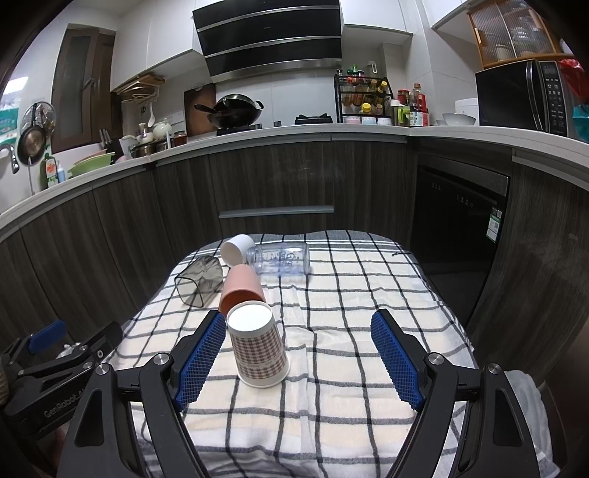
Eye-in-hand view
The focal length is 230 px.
- the paper cup seen at (x=256, y=342)–the soft cloth seen at (x=350, y=331) distance (cm): 16.0
- estimated 3D distance, the spot at pixel (x=379, y=143) to the spot at pixel (x=412, y=224) (cm): 44.1
- more distant of the spot at pixel (x=270, y=197) / the paper cup seen at (x=256, y=342): spot at pixel (x=270, y=197)
- distance camera to the soft cloth seen at (x=350, y=331) (cm): 32.1
- farther object (the spot at pixel (x=202, y=219) | the spot at pixel (x=352, y=400)): spot at pixel (x=202, y=219)
